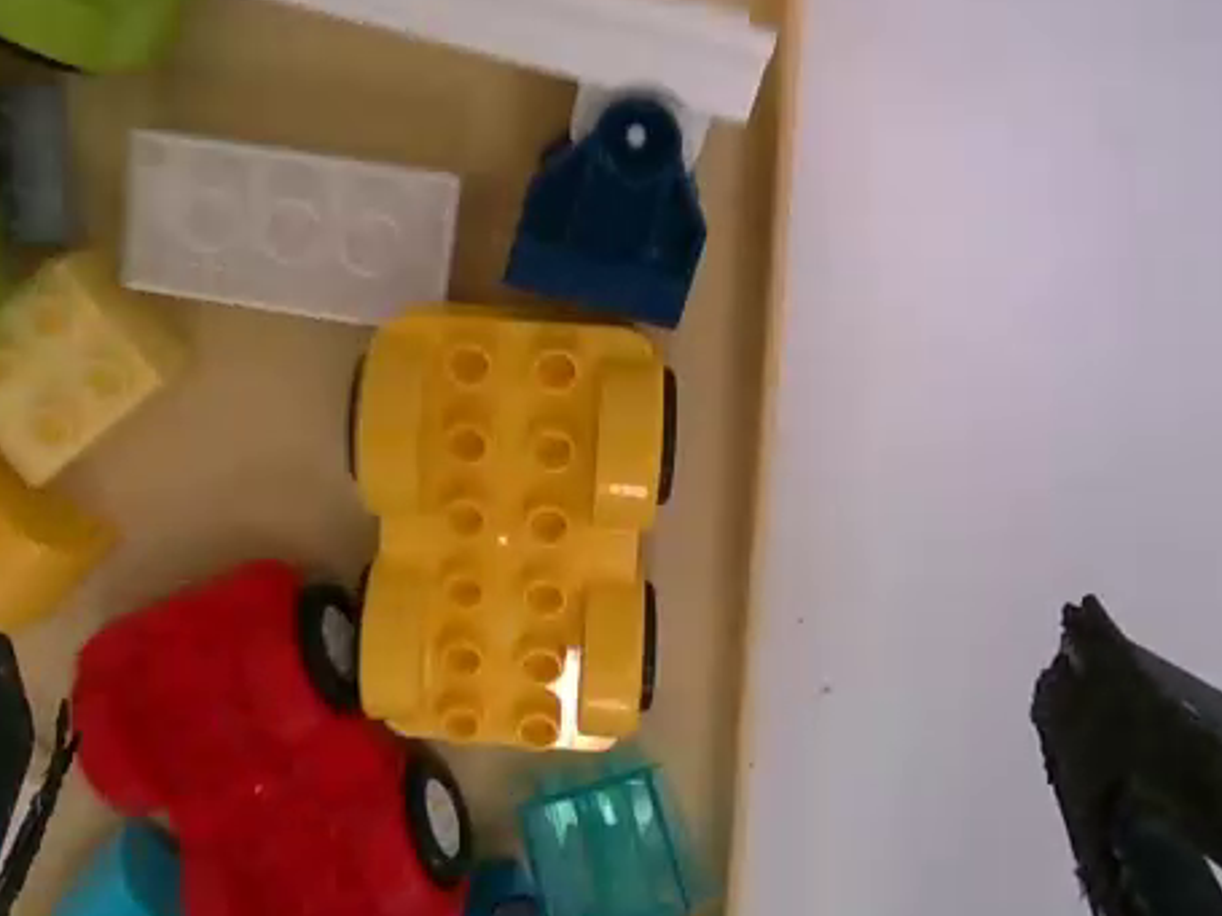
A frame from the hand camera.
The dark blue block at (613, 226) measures 31 mm across.
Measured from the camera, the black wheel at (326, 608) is 228 mm away.
